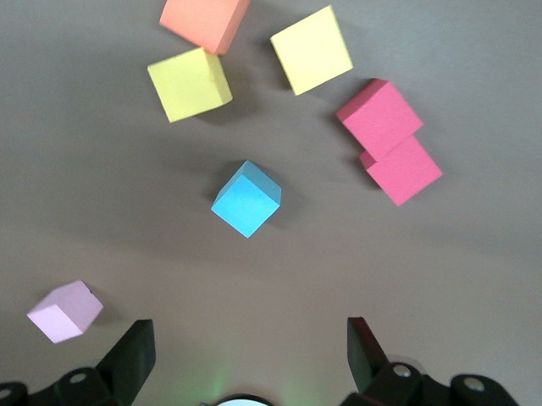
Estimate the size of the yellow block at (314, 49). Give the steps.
Physical size ≈ 6.0 cm
Endpoints: (283, 65), (341, 36)
Size in pixels = √((341 - 283)² + (65 - 36)²) = 65 px
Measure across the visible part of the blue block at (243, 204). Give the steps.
Physical size ≈ 7.5 cm
Endpoints: (229, 222), (268, 177)
Size in pixels = √((268 - 229)² + (222 - 177)²) = 60 px
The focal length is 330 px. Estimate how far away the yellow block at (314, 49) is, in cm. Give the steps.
Distance from the camera = focal length · physical size / size in pixels = 330 · 6.0 / 65 = 30.5 cm
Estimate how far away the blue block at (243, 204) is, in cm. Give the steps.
Distance from the camera = focal length · physical size / size in pixels = 330 · 7.5 / 60 = 41.2 cm
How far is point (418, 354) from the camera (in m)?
0.542
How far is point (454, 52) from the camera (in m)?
0.358
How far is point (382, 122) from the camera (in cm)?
33.8
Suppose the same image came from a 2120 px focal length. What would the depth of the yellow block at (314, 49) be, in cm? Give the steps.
Distance from the camera = focal length · physical size / size in pixels = 2120 · 6.0 / 65 = 195.7 cm
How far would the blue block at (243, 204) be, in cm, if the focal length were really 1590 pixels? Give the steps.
Distance from the camera = focal length · physical size / size in pixels = 1590 · 7.5 / 60 = 198.8 cm
